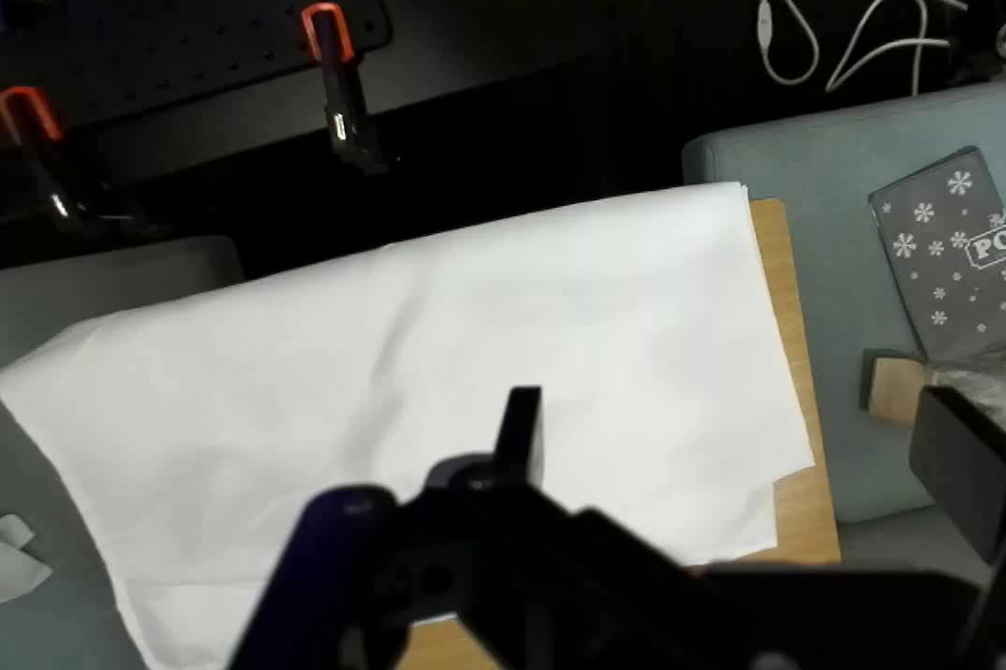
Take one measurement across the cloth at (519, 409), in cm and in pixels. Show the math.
True span ≈ 67.1 cm
Opposite edges: (76, 506), (783, 352)
Apparent span = √((783 - 76)² + (506 - 352)²) = 724 px
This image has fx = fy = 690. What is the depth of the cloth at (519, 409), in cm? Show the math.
Depth = focal length · true span / apparent span = 690 · 67.1 / 724 = 63.9 cm
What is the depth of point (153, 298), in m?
0.89
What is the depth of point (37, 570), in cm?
93.7
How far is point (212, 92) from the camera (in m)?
0.52
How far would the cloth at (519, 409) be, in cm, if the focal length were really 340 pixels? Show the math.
Depth = focal length · true span / apparent span = 340 · 67.1 / 724 = 31.5 cm
